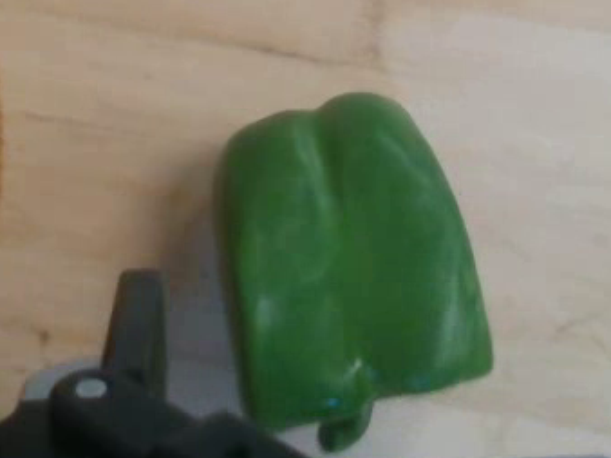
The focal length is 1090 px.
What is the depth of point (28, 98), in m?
0.325
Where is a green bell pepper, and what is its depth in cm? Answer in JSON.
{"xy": [351, 257], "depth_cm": 25.7}
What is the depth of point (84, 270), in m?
0.315
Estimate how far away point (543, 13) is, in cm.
33.8
